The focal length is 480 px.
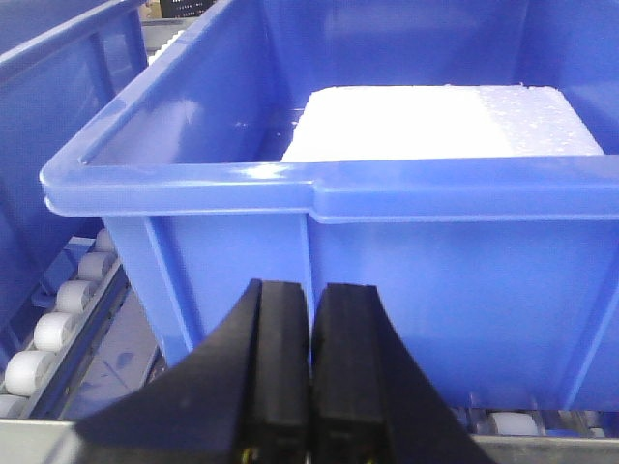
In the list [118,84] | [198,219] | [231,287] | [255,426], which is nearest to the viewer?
[255,426]

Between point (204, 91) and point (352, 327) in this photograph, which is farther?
point (204, 91)

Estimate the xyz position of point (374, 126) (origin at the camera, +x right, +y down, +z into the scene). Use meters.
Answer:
(0.066, -0.074, 0.417)

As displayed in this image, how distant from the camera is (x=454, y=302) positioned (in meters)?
0.228

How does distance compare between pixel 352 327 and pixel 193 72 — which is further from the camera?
pixel 193 72

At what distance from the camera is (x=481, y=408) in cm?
27.7

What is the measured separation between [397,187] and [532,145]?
258 mm

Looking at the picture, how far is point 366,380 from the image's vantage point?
0.263 ft

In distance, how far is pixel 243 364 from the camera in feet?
0.262

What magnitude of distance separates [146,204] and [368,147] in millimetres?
237

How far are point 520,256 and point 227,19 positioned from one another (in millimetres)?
346

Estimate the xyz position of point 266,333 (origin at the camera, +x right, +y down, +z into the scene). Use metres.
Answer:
(-0.006, 0.024, 0.095)

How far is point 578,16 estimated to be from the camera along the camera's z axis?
0.446 meters

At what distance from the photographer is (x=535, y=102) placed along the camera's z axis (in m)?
0.436

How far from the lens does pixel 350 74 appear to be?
23.97 inches

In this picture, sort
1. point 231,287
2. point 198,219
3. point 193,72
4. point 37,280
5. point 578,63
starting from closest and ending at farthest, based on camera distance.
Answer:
point 198,219 < point 231,287 < point 193,72 < point 37,280 < point 578,63

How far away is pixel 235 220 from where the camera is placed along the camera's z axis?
20.2 cm

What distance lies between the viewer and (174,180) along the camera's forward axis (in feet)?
0.599

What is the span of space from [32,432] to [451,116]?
1.253 feet

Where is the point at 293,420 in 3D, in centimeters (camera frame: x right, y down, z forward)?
(-0.1, 3.3, 7.5)

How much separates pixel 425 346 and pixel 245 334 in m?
0.182

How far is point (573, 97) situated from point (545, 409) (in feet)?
1.031

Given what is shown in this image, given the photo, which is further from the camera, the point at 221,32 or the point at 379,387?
the point at 221,32
